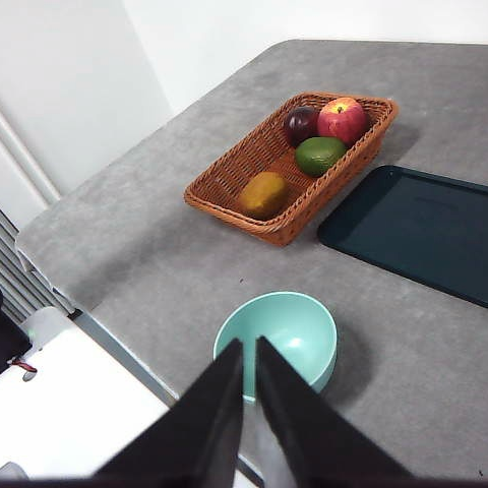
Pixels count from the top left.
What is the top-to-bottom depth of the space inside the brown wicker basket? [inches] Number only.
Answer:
2.1
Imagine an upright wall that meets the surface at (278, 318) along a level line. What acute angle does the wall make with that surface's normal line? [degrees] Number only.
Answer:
58
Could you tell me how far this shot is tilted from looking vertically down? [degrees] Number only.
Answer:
50
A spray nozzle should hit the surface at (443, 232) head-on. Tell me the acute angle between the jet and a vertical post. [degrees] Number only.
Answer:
1
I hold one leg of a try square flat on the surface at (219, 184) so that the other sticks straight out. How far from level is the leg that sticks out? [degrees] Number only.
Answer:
18
